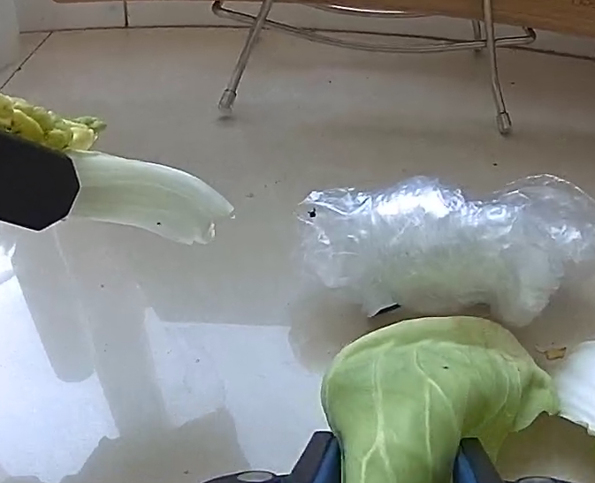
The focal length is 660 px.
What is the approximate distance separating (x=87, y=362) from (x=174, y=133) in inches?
5.63

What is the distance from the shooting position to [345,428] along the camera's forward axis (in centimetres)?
13.0

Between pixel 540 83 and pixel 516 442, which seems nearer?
pixel 516 442

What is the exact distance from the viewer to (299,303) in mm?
233

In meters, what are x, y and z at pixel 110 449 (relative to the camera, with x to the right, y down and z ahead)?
(-0.058, 0.060, 0.185)

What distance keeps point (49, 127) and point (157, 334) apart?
0.095 meters

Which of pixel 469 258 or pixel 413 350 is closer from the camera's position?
pixel 413 350

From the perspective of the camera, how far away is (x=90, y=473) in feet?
0.586

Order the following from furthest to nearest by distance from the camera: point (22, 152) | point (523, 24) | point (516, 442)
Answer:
point (523, 24) → point (516, 442) → point (22, 152)

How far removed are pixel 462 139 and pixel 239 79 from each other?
0.385ft

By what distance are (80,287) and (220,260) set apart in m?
0.054

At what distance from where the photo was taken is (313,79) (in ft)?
1.201

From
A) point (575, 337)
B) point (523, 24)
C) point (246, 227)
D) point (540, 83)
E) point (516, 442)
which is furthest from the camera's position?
point (540, 83)

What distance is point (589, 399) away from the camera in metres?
0.175

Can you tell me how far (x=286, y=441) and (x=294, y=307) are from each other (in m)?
0.055

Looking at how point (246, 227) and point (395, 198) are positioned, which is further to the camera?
point (246, 227)

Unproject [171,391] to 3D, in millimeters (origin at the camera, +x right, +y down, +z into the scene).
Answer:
(-41, 47, 203)

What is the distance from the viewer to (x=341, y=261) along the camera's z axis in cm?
20.7

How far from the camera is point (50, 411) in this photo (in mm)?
196

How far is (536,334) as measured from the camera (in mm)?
222

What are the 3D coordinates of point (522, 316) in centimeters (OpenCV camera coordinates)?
(7.1, 2.4, 20.0)

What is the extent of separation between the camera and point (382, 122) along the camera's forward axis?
33.1 centimetres

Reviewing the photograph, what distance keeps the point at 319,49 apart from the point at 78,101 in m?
0.149
